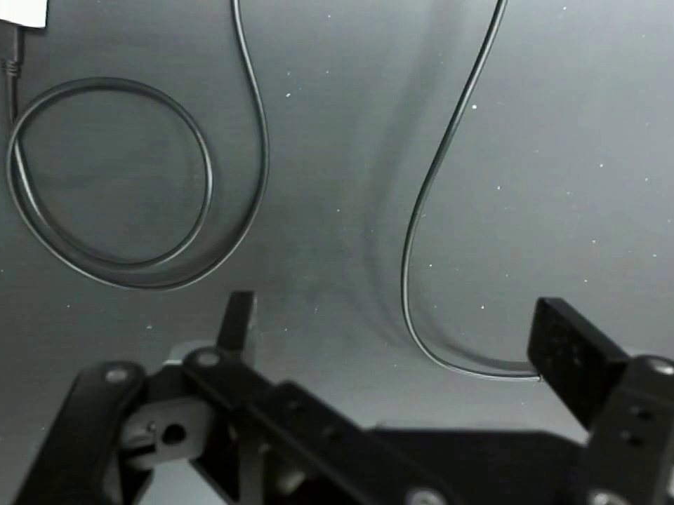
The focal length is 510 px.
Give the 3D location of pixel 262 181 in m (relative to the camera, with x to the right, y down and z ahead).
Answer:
(-0.051, -0.049, 0.351)

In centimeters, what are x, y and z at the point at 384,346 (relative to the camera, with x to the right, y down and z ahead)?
(3.7, 7.5, 41.3)

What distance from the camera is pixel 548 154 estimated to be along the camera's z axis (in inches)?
14.19

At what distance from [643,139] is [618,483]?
0.35 m

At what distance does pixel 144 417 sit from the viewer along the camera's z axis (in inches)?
4.15

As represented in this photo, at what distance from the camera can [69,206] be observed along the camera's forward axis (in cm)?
34.6

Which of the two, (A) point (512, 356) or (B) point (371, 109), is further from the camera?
(A) point (512, 356)

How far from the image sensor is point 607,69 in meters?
0.34

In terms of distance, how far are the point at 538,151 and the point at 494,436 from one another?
300 mm

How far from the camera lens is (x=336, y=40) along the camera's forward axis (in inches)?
12.67

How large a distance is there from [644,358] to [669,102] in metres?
0.30

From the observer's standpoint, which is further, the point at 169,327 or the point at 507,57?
the point at 169,327

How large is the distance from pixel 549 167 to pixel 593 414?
260 mm

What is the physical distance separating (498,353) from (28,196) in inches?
14.51

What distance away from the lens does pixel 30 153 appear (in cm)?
33.0

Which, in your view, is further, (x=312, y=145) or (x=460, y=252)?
(x=460, y=252)

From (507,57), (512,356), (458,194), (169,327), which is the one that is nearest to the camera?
(507,57)

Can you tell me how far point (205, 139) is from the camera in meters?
0.34

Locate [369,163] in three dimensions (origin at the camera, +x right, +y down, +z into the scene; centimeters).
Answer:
(2.2, -6.1, 35.4)

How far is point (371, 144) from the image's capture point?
35.0cm

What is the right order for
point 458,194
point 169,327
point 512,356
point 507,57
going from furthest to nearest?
point 512,356 > point 169,327 > point 458,194 > point 507,57

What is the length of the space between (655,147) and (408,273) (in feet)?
0.60

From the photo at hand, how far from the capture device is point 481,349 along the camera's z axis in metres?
0.42
